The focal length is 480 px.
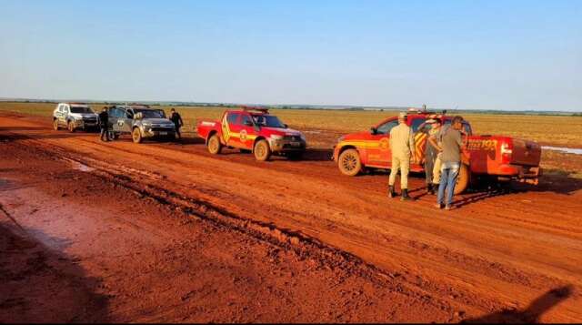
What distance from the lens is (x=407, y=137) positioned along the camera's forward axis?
9719 mm

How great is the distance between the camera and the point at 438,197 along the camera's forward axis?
9.43 meters

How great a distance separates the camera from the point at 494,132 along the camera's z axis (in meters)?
47.2

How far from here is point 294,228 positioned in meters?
7.52

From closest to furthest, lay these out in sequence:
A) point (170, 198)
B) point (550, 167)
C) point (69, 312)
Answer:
point (69, 312) → point (170, 198) → point (550, 167)

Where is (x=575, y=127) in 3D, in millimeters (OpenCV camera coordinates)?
(35822, -4356, 60156)

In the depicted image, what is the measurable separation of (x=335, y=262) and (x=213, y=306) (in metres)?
1.86

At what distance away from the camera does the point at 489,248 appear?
683 cm

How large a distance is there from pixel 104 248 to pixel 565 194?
10.5 metres

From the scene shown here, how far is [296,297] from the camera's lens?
15.8 ft

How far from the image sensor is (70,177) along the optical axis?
39.2 feet

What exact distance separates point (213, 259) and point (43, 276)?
6.18 feet

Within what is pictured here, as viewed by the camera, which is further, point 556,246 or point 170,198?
point 170,198

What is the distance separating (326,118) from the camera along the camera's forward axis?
256 ft

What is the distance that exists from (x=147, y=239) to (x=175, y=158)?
1001cm

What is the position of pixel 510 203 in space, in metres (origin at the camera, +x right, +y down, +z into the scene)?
(4.67, 0.87, 10.14)

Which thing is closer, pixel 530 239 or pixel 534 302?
pixel 534 302

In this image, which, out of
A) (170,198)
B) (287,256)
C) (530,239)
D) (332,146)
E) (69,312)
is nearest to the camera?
(69,312)

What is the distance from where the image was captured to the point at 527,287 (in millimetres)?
5391

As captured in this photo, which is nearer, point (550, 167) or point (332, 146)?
point (550, 167)

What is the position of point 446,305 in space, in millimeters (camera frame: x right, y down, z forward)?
(1547, 1416, 4734)

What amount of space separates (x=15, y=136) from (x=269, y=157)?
1558 centimetres

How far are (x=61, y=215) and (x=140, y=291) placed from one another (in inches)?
157
